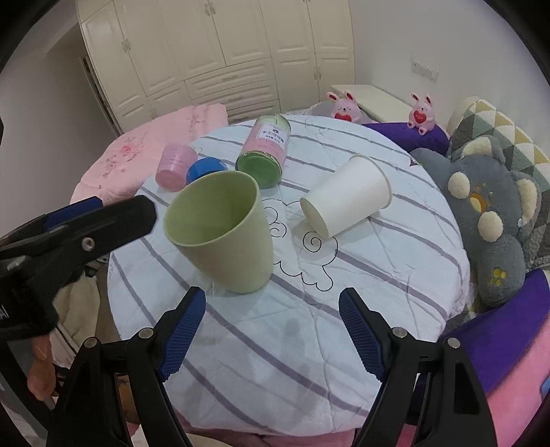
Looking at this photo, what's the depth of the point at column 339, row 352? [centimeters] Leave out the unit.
16
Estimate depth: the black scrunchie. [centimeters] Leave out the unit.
no black scrunchie in this image
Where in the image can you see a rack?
rack not found
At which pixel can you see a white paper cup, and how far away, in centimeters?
column 347, row 199, 20 centimetres
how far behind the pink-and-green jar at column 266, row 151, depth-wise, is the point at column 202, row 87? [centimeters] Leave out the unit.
121
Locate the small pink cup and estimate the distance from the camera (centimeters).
column 172, row 165, 31 centimetres
